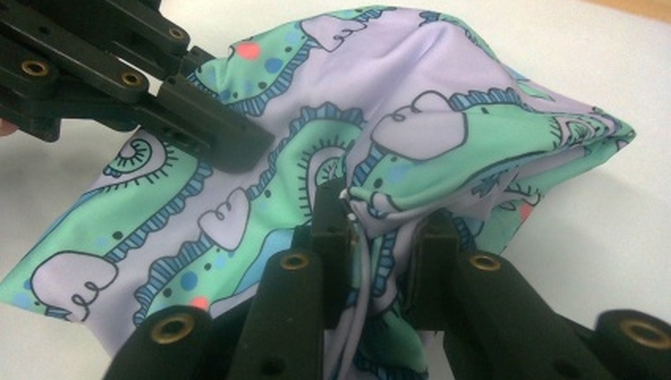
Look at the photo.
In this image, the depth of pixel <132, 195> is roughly 10.5 centimetres.
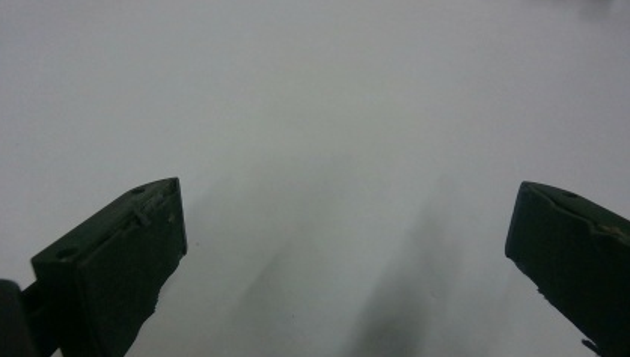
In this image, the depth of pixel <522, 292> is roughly 12.7 centimetres.
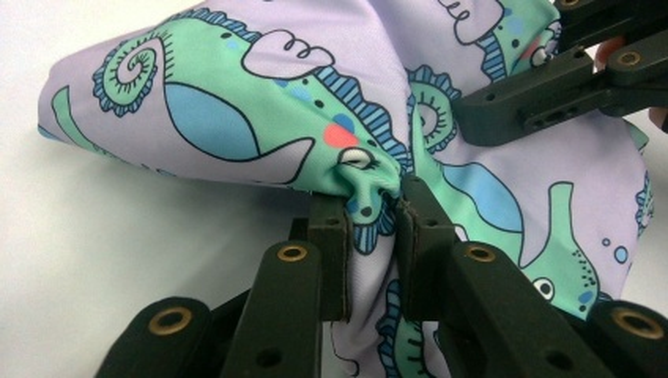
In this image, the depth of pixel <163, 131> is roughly 7.9 centimetres.
